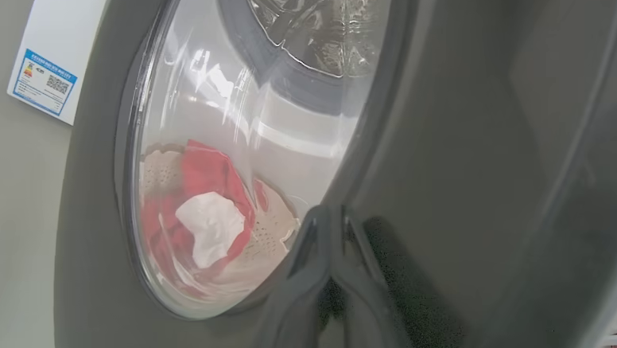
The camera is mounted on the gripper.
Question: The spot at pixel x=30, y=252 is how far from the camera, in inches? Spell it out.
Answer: Twenty-two inches.

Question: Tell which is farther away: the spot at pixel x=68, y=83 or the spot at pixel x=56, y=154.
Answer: The spot at pixel x=56, y=154.

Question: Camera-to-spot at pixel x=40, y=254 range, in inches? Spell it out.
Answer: Twenty-two inches.

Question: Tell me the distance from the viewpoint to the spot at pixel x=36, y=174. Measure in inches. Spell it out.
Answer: Twenty-four inches.

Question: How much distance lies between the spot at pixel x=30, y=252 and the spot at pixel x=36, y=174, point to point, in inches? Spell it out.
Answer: Five inches.

